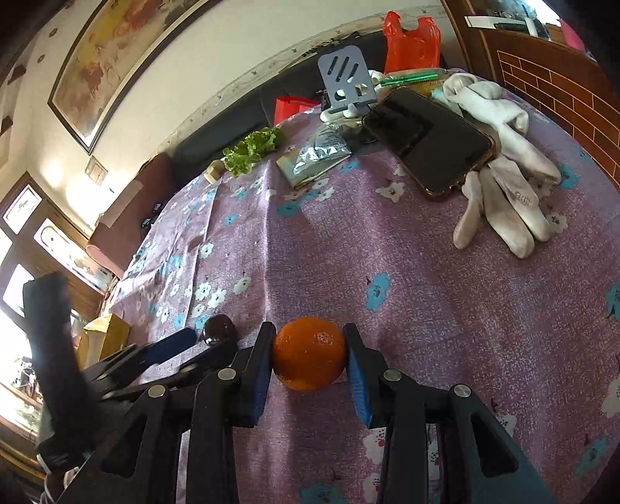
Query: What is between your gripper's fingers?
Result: A round orange fruit
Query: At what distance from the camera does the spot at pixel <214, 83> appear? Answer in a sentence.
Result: It's about 113.9 centimetres away.
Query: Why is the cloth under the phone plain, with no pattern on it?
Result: The cloth isn't plain; it is purple with blue and white flowers.
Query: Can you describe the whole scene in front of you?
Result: I see a table or similar surface covered with a purple floral cloth, with a phone, pale gloves, leafy greens, a grey slotted item and some bags towards the far side. My gripper is in the foreground around a round orange fruit, and another black gripper is at the left near a dark round object. A framed picture hangs on the wall behind, and there is a bright window or glazed door on the left.
